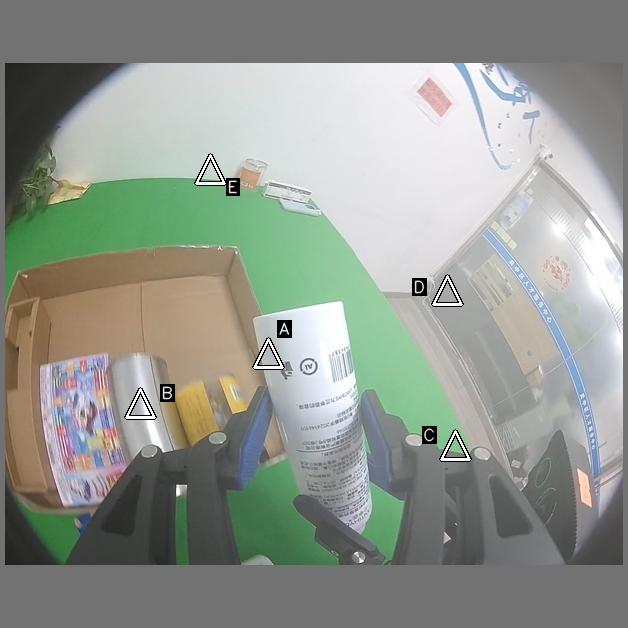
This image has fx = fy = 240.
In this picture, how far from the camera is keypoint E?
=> ~669 millimeters
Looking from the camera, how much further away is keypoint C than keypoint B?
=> ~291 millimeters
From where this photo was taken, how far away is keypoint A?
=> ~101 millimeters
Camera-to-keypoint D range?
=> ~2307 millimeters
